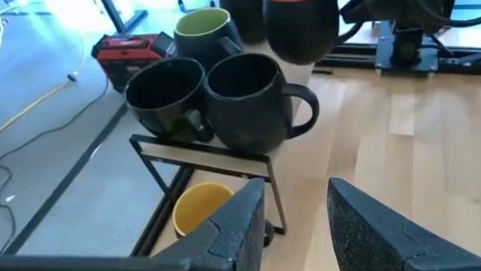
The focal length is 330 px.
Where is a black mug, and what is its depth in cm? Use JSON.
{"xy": [252, 108], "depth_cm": 34.6}
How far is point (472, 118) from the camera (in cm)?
59.7
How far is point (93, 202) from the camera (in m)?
1.646
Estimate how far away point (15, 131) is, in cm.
211.3
